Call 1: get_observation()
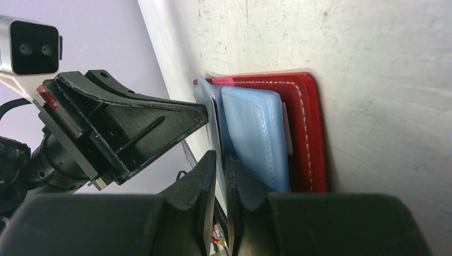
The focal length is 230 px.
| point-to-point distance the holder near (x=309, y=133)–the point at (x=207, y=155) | 0.07 meters |
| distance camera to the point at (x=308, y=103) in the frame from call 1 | 0.07 meters |
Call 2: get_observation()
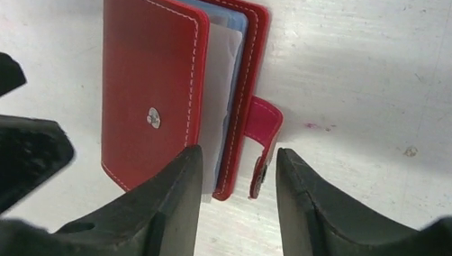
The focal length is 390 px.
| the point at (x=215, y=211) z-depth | 0.22 meters |
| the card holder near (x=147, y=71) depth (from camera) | 0.16 meters |
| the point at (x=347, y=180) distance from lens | 0.18 meters |
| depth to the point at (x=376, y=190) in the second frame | 0.18 meters |
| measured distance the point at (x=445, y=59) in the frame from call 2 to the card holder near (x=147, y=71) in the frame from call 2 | 0.12 meters |
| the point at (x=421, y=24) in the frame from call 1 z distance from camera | 0.04 meters |
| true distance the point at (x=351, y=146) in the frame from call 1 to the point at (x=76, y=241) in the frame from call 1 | 0.06 meters |
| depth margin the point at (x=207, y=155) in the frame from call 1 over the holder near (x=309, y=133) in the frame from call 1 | 0.06 meters |
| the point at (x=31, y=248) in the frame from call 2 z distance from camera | 0.04 meters |
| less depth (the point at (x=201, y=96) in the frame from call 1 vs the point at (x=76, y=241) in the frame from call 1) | the point at (x=76, y=241) in the frame from call 1 |
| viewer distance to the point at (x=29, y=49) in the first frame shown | 0.19 meters |
